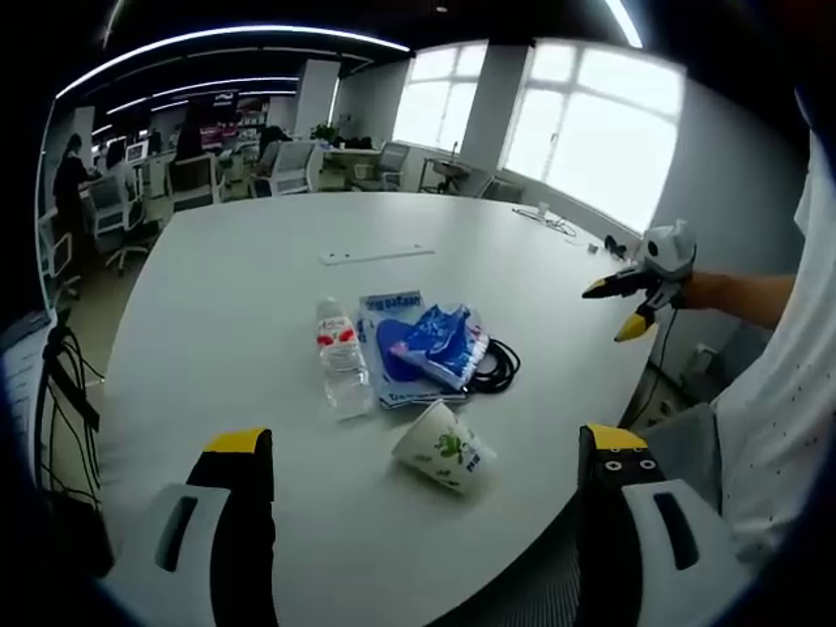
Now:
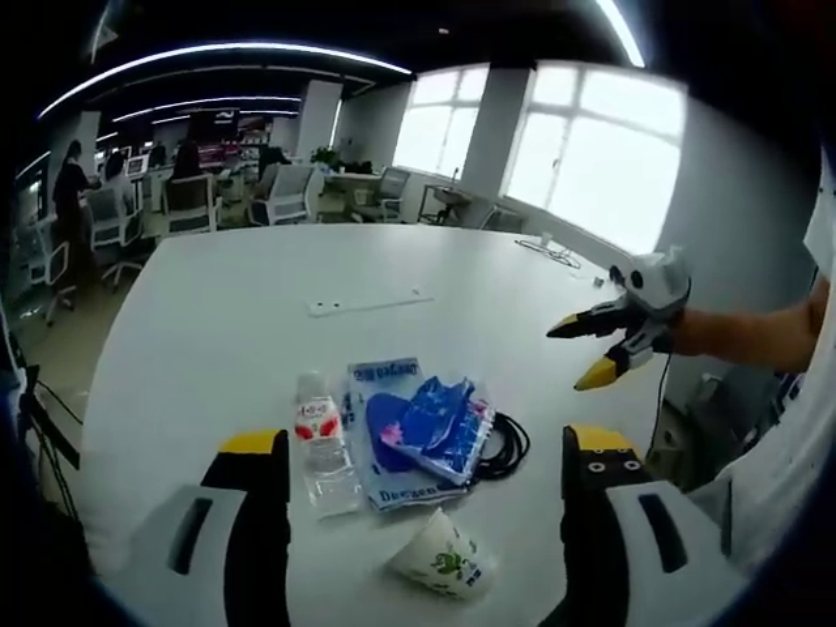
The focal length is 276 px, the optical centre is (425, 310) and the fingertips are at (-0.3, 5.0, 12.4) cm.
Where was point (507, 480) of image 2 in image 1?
[502, 394]
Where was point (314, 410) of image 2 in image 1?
[334, 324]
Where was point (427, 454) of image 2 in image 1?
[430, 358]
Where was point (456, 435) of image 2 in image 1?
[455, 349]
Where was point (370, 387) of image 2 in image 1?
[379, 314]
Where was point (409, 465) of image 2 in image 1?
[415, 375]
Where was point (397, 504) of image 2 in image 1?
[404, 402]
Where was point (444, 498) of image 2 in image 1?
[446, 400]
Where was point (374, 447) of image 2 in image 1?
[384, 361]
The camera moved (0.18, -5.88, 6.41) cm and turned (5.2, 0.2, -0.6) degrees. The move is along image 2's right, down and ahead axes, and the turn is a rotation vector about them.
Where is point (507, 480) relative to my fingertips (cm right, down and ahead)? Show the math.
Match in image 1: (502, 394)
Lens distortion: too large to triangulate
Depth ≈ 27.9 cm
Right of the camera ≈ 9.9 cm
Down from the camera ≈ 20.6 cm
From the fingertips = (right, down, depth) - fingertips = (9.9, 20.6, 27.9) - (-0.3, 5.0, 12.4) = (10.2, 15.6, 15.5) cm
Between the fingers? no
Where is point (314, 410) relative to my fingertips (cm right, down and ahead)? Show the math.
Match in image 1: (334, 324)
Lens distortion: too large to triangulate
Depth ≈ 25.1 cm
Right of the camera ≈ -11.4 cm
Down from the camera ≈ 10.2 cm
From the fingertips = (right, down, depth) - fingertips = (-11.4, 10.2, 25.1) - (-0.3, 5.0, 12.4) = (-11.1, 5.2, 12.7) cm
Between the fingers? no
